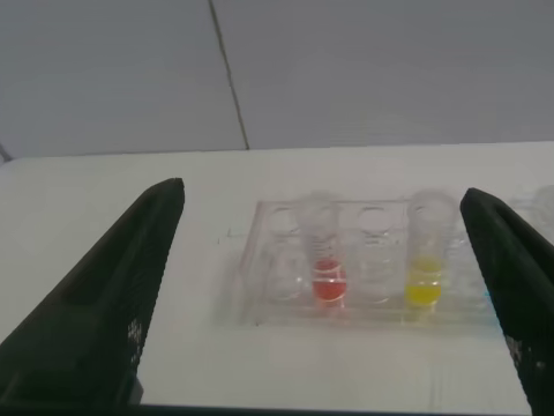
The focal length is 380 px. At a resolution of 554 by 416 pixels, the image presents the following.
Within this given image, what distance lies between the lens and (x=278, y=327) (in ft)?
1.047

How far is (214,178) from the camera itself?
1.571 feet

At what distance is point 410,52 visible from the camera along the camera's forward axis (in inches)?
15.30

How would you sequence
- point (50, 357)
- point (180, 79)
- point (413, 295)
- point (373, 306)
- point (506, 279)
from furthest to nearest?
point (180, 79) > point (373, 306) > point (413, 295) > point (506, 279) > point (50, 357)

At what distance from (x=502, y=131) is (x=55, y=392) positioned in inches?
19.55

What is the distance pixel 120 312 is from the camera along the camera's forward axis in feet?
0.257

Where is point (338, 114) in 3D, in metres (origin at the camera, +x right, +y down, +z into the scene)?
(0.075, -0.112, 0.450)

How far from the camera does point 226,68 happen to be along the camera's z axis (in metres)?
0.432

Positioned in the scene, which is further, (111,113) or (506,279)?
(111,113)

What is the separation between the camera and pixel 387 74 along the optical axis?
0.409 metres

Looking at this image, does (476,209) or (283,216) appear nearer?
(476,209)

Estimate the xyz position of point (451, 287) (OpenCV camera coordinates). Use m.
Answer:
(0.152, 0.069, 0.318)

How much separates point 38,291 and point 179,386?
20.0 centimetres

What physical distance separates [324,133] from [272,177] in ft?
0.284

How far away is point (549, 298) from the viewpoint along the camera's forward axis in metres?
0.076

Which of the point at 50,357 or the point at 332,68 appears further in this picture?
the point at 332,68

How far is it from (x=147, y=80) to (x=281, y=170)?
0.194 metres

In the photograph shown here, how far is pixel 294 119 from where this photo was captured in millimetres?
464

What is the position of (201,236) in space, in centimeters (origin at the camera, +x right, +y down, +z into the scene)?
(-8.1, 3.1, 41.1)

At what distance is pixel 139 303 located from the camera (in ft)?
0.285

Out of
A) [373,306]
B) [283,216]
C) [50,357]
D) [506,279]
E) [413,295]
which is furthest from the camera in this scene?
[283,216]

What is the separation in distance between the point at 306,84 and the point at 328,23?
0.232 ft

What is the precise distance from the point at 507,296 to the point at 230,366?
255 mm
